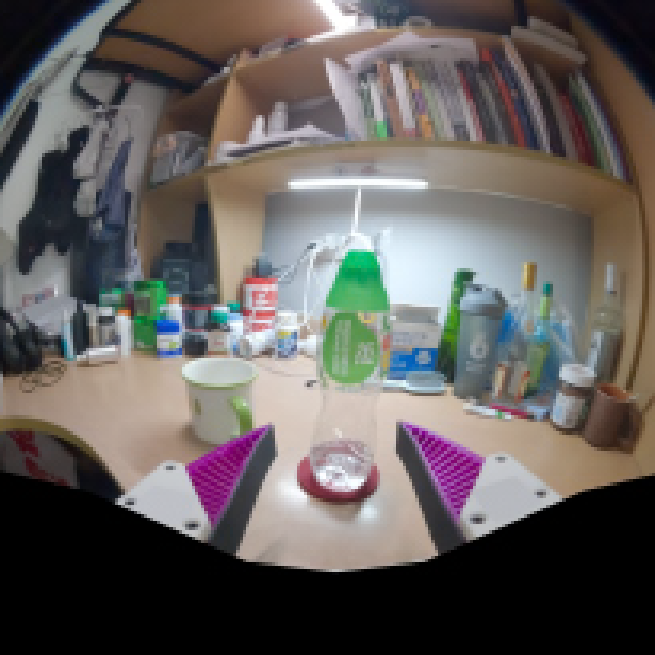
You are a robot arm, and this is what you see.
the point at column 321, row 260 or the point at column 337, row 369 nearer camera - the point at column 337, row 369
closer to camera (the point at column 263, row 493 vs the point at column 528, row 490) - the point at column 528, row 490
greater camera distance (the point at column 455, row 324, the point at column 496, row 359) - the point at column 455, row 324
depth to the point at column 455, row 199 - 66.9 cm
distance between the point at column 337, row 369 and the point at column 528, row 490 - 16.4 cm
